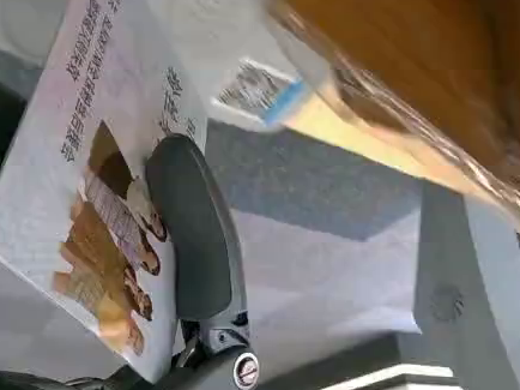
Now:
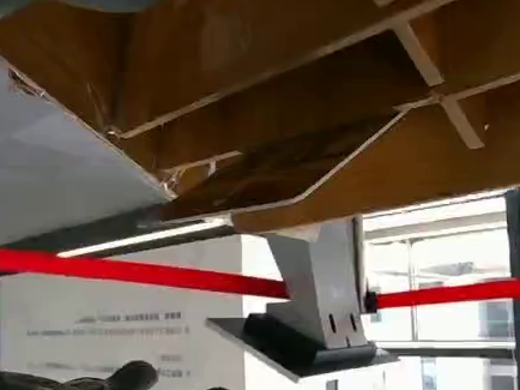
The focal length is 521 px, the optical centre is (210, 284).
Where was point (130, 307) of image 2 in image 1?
out of view
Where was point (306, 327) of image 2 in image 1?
out of view
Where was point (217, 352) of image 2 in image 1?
out of view
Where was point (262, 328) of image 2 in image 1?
out of view
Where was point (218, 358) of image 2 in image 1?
out of view
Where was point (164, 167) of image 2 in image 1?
out of view
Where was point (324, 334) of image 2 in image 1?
out of view
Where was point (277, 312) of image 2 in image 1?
out of view
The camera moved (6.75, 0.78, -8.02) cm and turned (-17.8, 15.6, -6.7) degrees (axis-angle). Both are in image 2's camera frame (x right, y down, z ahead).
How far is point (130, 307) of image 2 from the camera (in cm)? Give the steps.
Match in image 1: out of view, so can't triangulate
Depth by eye ≈ 398.7 cm
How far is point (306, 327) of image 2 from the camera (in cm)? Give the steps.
Match in image 1: out of view, so can't triangulate
Depth by eye ≈ 125.8 cm
